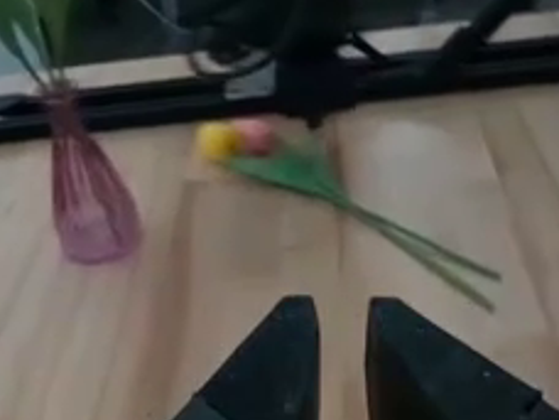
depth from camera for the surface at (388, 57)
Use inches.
About 33.1 inches.
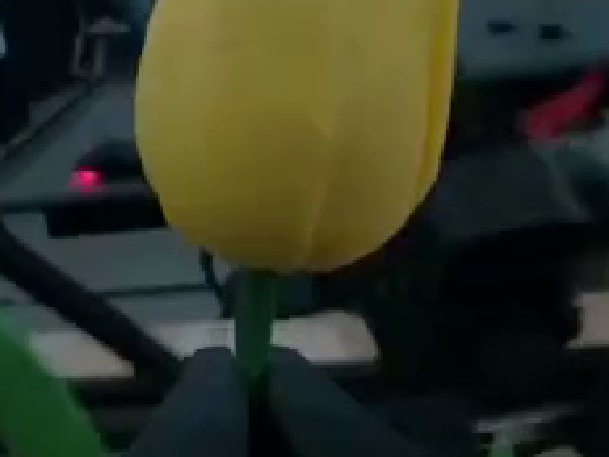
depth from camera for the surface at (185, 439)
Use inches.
About 3.0 inches.
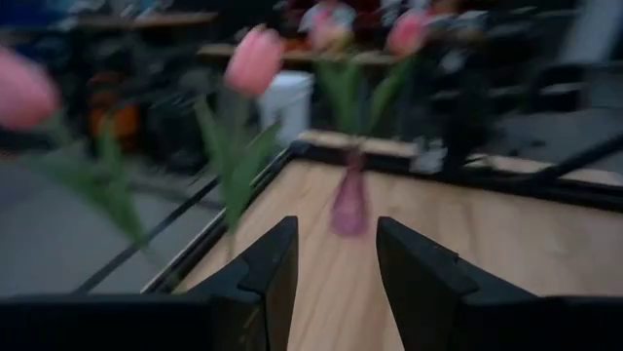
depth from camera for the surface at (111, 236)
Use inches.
About 68.2 inches.
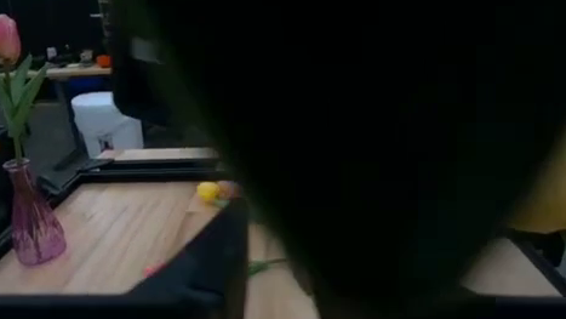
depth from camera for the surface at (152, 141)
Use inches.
About 125.4 inches.
